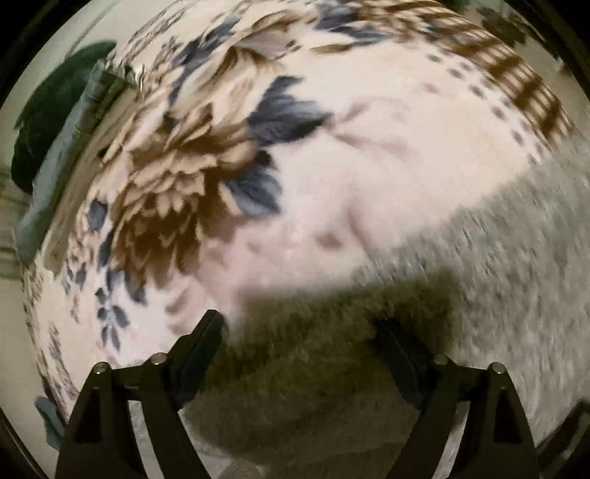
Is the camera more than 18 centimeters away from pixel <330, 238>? No.
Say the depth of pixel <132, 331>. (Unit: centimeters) ~14 centimeters.
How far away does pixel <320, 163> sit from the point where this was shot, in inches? ~5 inches.
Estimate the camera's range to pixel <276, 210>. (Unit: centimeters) ~12 centimeters.
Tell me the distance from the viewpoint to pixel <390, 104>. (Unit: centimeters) ~11 centimeters.
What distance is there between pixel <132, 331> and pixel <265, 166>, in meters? ~0.17 meters.
